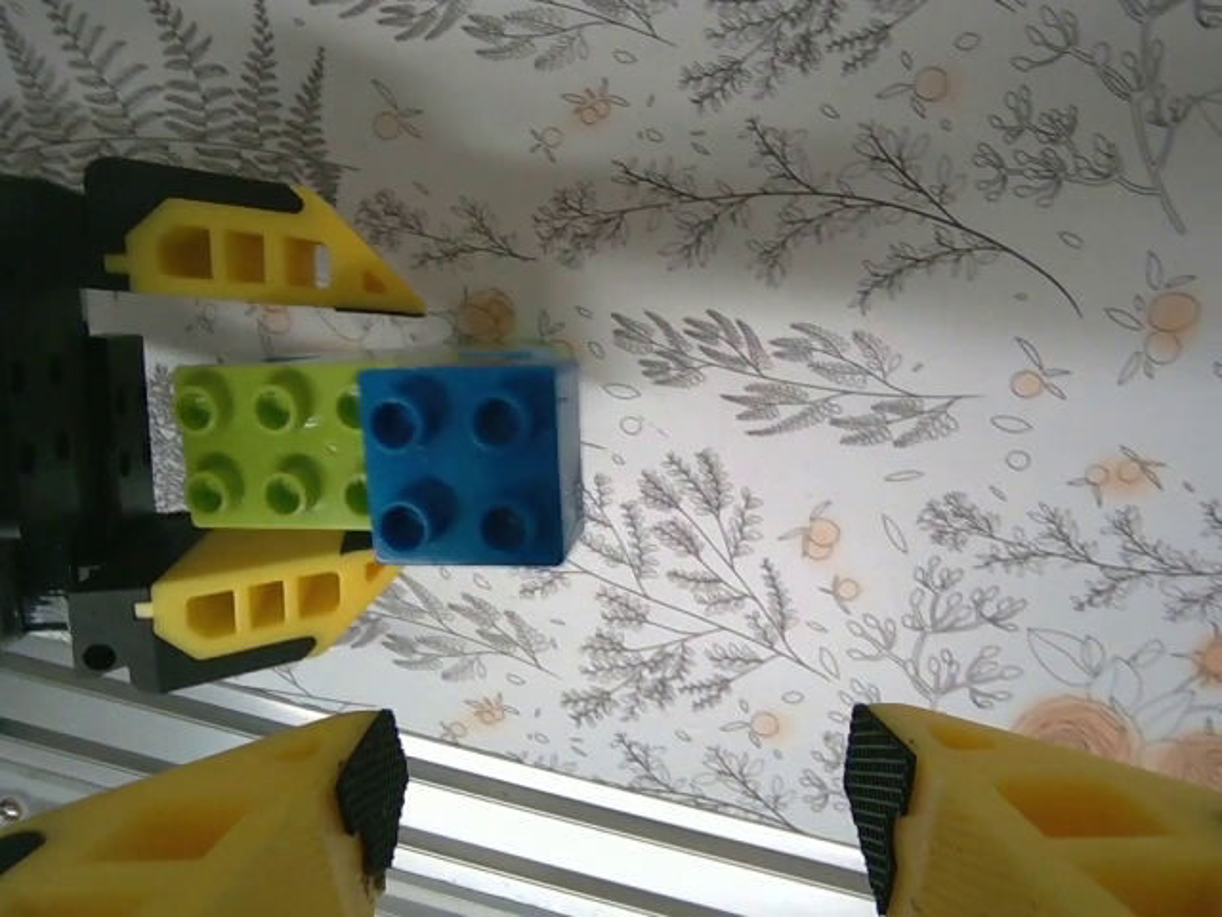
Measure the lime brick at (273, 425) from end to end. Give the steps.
Actual size ≈ 3.3 cm
Edges: (273, 363), (273, 528)
Size in pixels = 528 - 363 = 165 px
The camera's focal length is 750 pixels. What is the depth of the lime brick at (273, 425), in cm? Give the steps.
Depth = focal length × actual size / size in pixels = 750 × 3.3 / 165 = 15.0 cm
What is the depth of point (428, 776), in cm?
27.4
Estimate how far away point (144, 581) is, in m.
0.163
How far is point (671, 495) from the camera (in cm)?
24.0
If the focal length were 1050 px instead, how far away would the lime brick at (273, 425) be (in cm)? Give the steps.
Depth = focal length × actual size / size in pixels = 1050 × 3.3 / 165 = 21.0 cm
